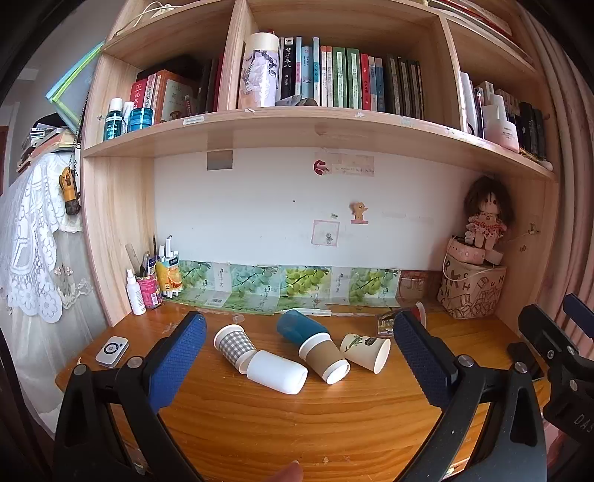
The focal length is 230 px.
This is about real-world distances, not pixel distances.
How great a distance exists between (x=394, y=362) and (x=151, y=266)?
2.077 ft

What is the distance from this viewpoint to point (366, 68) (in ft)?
1.207

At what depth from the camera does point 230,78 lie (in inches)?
10.65

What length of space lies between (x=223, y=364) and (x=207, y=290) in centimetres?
34.7

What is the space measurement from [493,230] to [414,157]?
31.5cm

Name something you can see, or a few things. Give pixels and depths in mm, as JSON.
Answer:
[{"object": "wooden desk", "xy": [260, 426], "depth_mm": 266}, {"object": "leaf-print cup", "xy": [366, 351], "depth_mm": 375}, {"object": "checked cup", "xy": [233, 347], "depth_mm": 379}, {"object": "brown cup", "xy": [327, 358], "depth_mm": 362}, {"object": "white cup", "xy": [277, 372], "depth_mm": 329}, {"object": "blue cup", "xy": [299, 326], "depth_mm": 460}]

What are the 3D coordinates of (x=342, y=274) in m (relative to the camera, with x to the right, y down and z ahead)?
(0.131, 0.077, 0.658)

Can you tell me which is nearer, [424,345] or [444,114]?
[424,345]

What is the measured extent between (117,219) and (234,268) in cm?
38.4

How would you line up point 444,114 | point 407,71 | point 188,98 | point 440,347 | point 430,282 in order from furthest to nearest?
point 430,282, point 188,98, point 407,71, point 444,114, point 440,347

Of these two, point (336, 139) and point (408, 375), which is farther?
point (336, 139)

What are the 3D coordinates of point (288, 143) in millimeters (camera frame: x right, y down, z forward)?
(-23, -252, 509)

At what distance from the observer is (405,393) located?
0.319m

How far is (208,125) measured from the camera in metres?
0.305

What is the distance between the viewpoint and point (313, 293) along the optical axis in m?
0.680

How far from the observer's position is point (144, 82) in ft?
1.264

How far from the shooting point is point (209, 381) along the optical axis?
347 millimetres

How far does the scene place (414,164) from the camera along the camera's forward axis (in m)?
0.557
